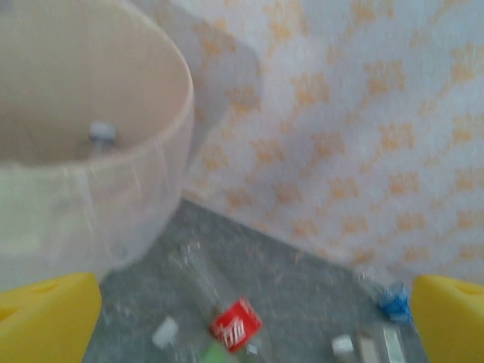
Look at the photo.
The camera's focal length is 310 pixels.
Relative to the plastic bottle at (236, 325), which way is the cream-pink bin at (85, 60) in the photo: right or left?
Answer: left
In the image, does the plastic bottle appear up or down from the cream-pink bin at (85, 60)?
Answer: down
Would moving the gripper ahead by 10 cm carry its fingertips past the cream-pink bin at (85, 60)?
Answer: No
